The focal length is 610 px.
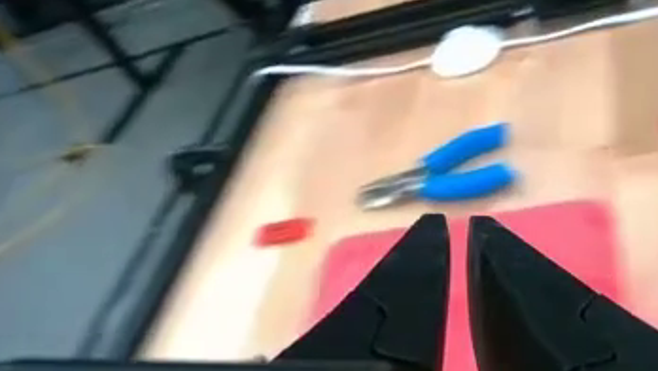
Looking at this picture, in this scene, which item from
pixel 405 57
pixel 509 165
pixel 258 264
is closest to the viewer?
pixel 509 165

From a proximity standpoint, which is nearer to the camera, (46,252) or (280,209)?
(280,209)

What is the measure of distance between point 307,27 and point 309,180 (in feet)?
0.910

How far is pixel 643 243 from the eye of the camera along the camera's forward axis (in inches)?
14.95

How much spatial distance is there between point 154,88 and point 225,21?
1.830ft

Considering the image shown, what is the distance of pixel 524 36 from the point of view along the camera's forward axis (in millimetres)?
583

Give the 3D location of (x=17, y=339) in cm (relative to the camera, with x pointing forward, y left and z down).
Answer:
(224.8, 105.0, 51.8)

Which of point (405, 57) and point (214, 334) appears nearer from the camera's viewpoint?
point (214, 334)

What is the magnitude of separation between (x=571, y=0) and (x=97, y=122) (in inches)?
120.93

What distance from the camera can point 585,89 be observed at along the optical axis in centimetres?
49.7

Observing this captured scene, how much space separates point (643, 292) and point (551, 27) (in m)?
0.306

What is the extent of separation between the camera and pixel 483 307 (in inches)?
3.48

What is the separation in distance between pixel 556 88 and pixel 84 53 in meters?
4.144

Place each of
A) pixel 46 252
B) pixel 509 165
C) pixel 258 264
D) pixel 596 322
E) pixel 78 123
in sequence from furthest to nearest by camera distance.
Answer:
pixel 78 123, pixel 46 252, pixel 258 264, pixel 509 165, pixel 596 322

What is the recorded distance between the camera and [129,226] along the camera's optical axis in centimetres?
242.3

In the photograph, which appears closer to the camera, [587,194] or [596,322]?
[596,322]

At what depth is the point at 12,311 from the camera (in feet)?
7.831

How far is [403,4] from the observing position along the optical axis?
0.722 m

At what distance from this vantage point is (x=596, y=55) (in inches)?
20.49

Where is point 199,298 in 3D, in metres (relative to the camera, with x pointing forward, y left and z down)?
(0.554, 0.110, 0.096)

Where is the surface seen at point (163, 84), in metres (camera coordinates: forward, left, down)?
(3.231, 0.843, -0.528)

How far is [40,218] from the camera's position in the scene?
2794 millimetres

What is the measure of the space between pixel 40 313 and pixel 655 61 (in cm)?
227.9
